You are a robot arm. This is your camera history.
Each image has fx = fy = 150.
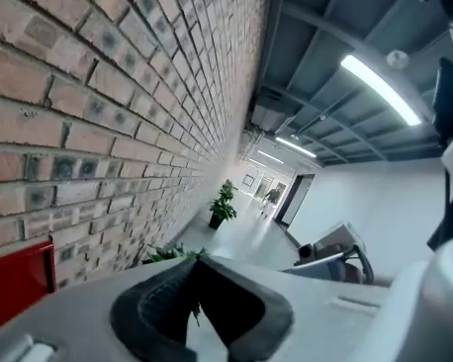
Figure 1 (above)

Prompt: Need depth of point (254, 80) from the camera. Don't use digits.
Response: Two hundred twenty centimetres

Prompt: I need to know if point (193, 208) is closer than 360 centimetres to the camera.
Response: Yes

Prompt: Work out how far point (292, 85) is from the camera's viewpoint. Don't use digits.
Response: Two hundred thirty-six centimetres

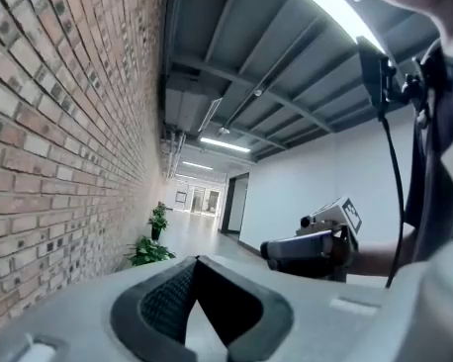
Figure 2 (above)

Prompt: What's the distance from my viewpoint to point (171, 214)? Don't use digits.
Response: Three hundred forty-eight centimetres

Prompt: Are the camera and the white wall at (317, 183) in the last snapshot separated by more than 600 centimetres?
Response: No

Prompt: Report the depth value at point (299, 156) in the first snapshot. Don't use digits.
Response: Four hundred sixty-one centimetres

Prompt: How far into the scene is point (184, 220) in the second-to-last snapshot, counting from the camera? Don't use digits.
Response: One hundred seventy-seven centimetres

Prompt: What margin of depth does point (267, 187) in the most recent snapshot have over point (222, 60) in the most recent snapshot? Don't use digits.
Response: Two hundred twenty-nine centimetres

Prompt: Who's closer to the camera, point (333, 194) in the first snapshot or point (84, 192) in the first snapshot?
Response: Point (84, 192) in the first snapshot

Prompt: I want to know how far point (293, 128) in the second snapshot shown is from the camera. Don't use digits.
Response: Three hundred one centimetres

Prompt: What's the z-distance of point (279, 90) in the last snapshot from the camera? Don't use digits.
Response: Two hundred seven centimetres

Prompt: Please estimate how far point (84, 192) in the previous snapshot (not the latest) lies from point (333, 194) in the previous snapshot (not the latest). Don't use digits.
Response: Four hundred seventy-eight centimetres

